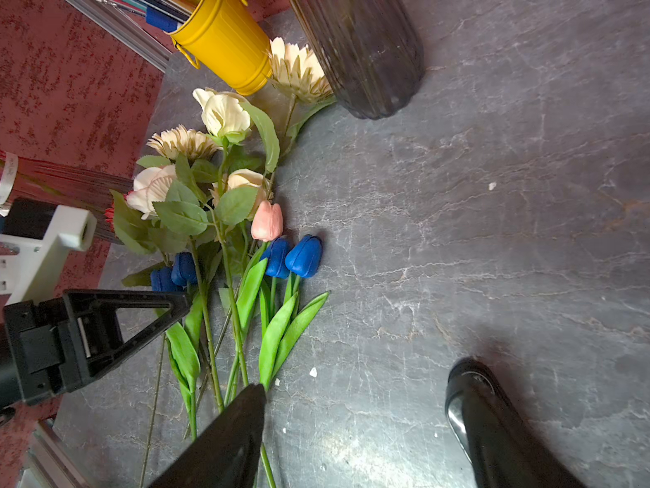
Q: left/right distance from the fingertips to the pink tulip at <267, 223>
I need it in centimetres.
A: 11.0 left
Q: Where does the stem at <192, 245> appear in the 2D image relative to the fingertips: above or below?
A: above
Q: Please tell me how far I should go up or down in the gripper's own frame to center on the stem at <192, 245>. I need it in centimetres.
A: 8.0 down
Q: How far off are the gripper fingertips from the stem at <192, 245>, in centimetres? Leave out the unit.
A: 35.5
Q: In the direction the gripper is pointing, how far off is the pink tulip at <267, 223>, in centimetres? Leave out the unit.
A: 23.6
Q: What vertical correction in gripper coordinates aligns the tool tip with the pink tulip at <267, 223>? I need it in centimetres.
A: 3.8 down
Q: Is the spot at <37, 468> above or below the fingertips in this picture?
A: below
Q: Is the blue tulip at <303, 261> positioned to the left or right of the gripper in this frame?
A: left
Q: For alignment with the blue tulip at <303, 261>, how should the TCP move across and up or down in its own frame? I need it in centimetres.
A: 6.1 left, 5.7 down
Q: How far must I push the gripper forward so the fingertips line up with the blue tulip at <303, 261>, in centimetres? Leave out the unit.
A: 18.8
